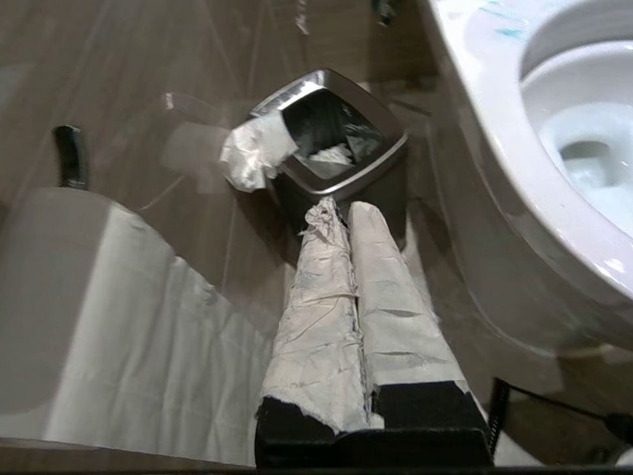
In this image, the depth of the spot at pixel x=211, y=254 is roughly 20.4 inches.
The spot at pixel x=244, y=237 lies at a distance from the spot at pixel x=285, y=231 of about 9.8 inches.
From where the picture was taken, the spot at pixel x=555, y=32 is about 19.8 inches away.
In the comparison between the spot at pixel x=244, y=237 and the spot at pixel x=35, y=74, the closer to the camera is the spot at pixel x=35, y=74.
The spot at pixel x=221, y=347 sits 10.6 inches from the camera.
